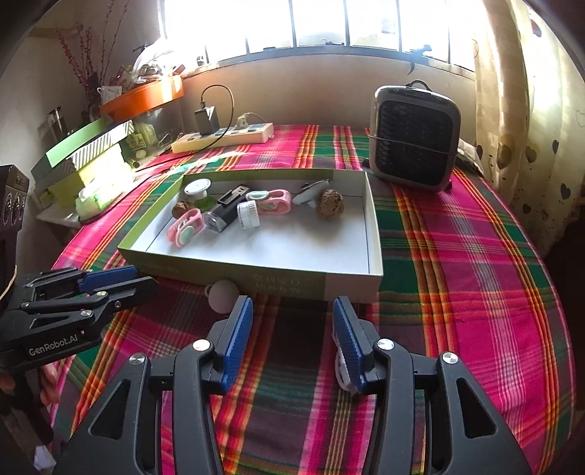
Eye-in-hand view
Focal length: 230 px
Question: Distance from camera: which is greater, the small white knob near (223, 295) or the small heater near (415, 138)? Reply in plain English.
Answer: The small heater is deeper.

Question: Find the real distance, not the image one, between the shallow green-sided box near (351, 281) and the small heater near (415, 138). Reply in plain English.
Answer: My estimate is 20.1 cm.

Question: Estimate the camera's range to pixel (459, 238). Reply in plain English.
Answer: Somewhere near 19.9 cm.

